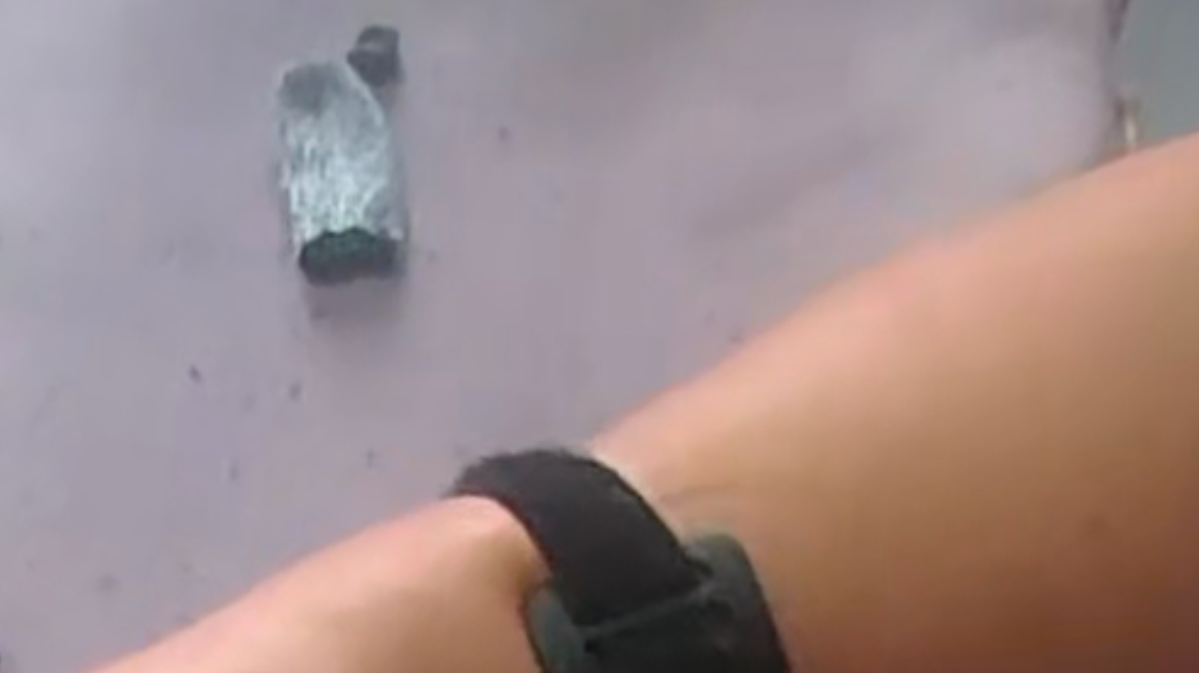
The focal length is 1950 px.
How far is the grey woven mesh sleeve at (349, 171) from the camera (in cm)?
44.0
